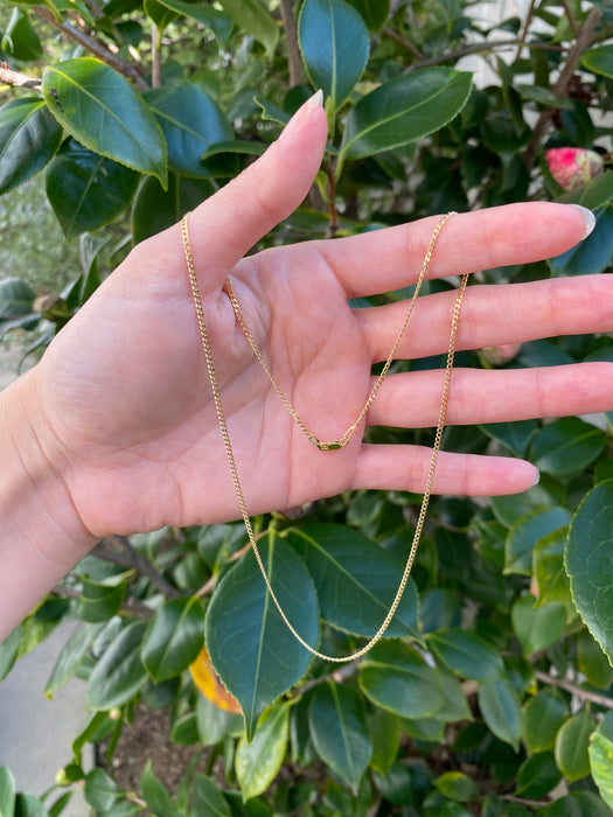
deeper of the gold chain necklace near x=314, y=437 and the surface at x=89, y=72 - the gold chain necklace near x=314, y=437
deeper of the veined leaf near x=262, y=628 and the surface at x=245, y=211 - the veined leaf near x=262, y=628
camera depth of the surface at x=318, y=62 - 28 cm
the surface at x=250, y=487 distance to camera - 30 cm
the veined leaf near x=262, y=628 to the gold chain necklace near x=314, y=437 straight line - 7 cm
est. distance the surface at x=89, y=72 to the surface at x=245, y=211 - 7 cm
